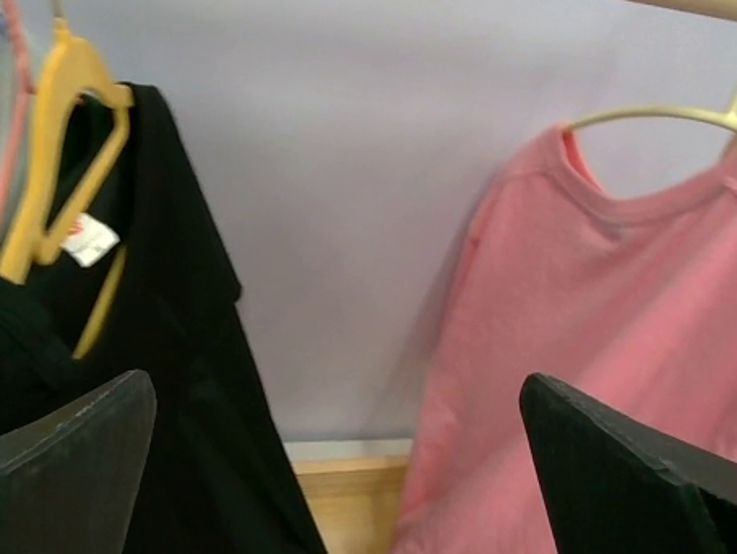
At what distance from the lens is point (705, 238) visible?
1.232ft

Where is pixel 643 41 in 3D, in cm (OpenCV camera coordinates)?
(23.7, -20.3, 56.1)

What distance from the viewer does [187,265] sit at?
0.455 m

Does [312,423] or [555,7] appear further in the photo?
[312,423]

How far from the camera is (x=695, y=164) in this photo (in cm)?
64.8

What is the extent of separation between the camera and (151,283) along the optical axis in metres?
0.408

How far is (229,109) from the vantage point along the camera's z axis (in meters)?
0.509

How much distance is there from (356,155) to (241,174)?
0.101 meters

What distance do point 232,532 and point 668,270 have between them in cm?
34.2

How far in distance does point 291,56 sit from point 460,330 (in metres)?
0.291

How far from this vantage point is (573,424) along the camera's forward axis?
0.119 m

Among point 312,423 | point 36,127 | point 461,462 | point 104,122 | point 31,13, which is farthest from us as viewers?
point 312,423

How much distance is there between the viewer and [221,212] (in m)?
0.559

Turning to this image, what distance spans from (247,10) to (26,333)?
34.7 cm

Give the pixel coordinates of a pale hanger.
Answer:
(672, 112)

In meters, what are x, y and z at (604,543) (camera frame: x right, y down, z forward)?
(0.040, 0.045, 0.104)

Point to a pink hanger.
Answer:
(21, 64)

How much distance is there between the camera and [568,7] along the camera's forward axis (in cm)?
52.9

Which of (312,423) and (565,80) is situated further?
(312,423)
